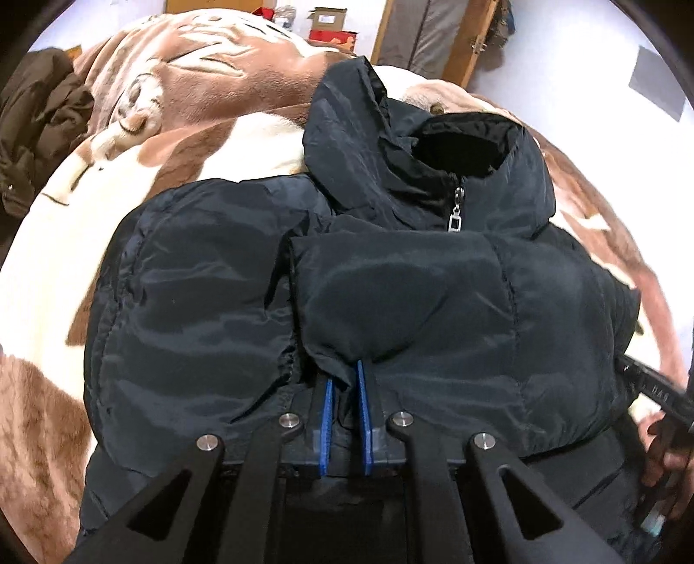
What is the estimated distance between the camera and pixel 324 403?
3.46 inches

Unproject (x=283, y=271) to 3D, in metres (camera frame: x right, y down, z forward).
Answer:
(-0.028, -0.012, 0.122)

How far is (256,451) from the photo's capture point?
2.44 inches

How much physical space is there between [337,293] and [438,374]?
2.24 inches

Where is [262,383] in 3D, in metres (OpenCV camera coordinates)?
(-0.032, 0.034, 0.100)

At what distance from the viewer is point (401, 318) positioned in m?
0.109

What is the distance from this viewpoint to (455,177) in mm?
184

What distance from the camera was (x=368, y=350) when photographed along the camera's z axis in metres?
0.109

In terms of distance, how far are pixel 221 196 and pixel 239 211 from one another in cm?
1.6

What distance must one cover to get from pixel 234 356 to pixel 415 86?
19.68 inches

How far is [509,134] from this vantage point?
0.763ft

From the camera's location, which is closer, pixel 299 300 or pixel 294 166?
pixel 299 300

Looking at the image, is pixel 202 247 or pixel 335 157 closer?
pixel 202 247

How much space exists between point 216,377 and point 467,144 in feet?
0.793

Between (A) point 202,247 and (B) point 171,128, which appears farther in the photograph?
(B) point 171,128

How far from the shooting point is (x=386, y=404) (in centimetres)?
8.7

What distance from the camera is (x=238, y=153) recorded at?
25.7 centimetres

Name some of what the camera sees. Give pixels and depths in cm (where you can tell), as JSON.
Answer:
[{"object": "crumpled brown quilted coat", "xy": [39, 126]}, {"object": "dark navy hooded puffer jacket", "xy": [390, 295], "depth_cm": 10.9}, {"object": "plush fleece blanket", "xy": [65, 269]}, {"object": "hood", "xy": [456, 143], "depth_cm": 17.9}]
